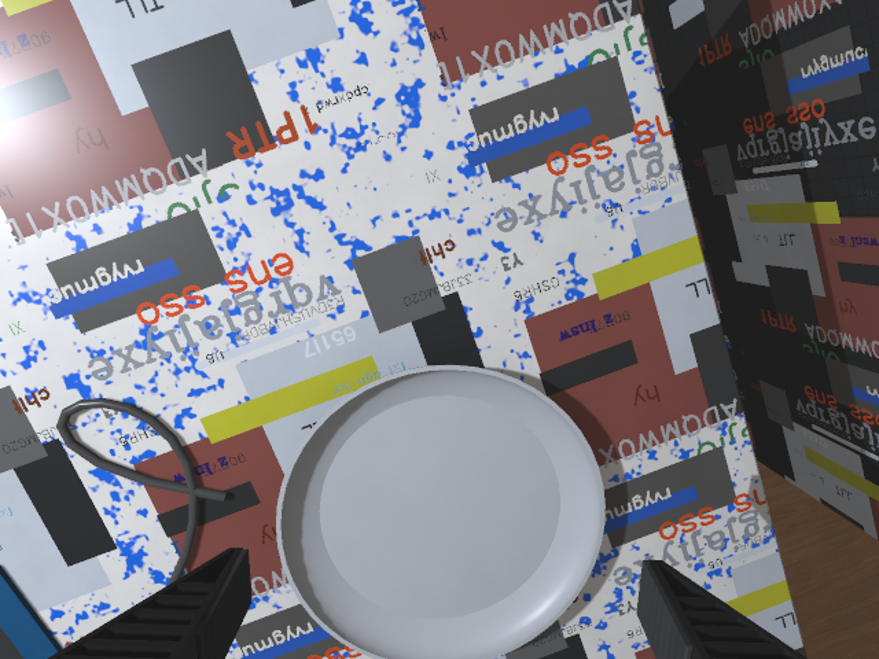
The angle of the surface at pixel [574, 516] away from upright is 62 degrees.
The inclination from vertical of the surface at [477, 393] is 67 degrees.
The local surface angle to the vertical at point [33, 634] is 89 degrees.
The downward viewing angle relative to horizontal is 78 degrees.
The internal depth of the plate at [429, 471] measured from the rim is 0.018 m.
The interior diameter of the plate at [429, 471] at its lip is 0.211 m.
